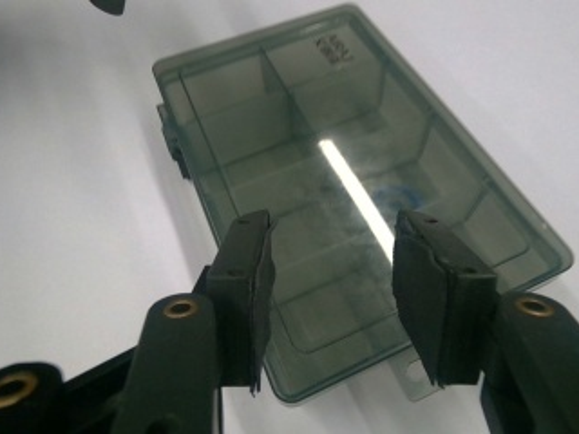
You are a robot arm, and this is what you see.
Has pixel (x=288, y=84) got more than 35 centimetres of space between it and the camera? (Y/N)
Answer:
N
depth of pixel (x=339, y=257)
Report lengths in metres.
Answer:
0.208 metres
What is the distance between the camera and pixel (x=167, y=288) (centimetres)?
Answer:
21.3 centimetres
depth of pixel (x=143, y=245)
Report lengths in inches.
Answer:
8.9 inches
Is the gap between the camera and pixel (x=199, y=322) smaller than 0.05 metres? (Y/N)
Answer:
N
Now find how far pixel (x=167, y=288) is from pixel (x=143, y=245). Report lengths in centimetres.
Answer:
3.2 centimetres
